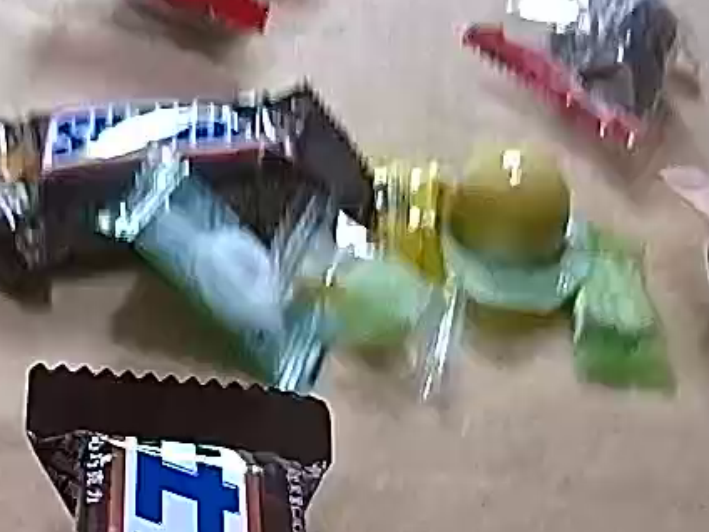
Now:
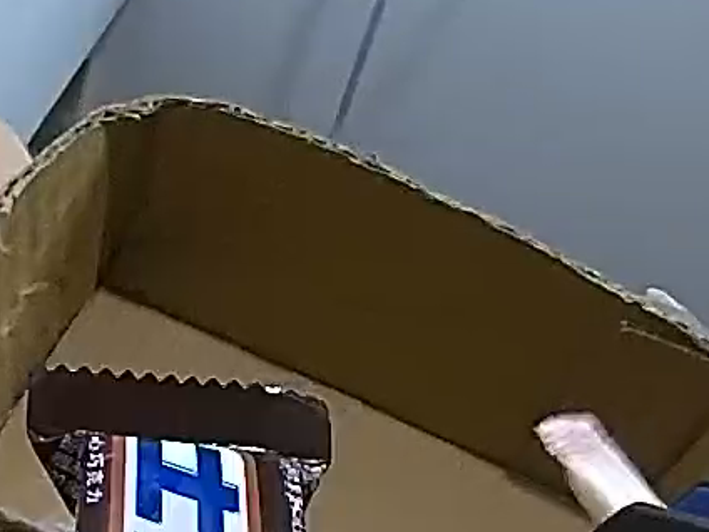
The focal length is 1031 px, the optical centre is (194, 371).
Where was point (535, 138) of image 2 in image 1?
out of view
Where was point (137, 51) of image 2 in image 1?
out of view
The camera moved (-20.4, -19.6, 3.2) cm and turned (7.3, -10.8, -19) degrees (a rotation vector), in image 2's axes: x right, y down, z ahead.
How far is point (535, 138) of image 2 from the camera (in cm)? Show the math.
Same point in image 1: out of view, so can't triangulate
Depth by eye ≈ 69.3 cm
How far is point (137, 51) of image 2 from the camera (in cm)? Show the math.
Same point in image 1: out of view, so can't triangulate
Depth by eye ≈ 72.1 cm
